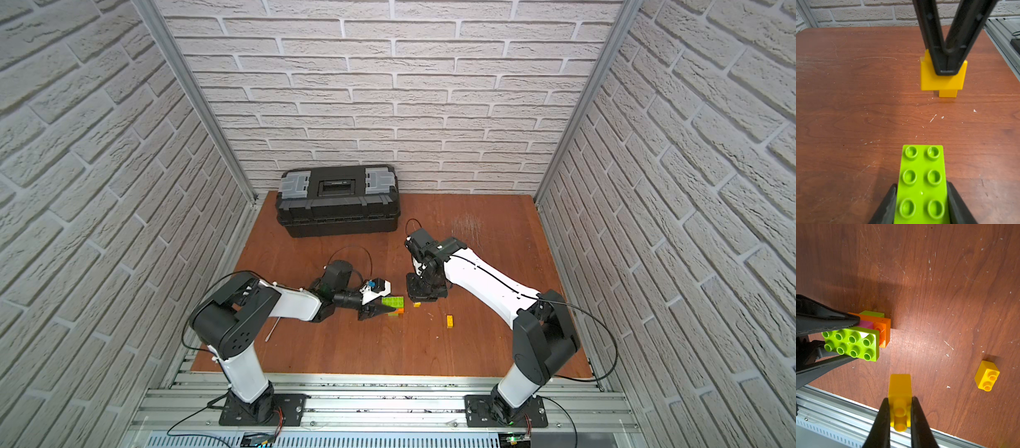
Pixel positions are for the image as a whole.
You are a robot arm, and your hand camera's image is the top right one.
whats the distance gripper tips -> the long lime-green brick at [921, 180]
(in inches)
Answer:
0.4 in.
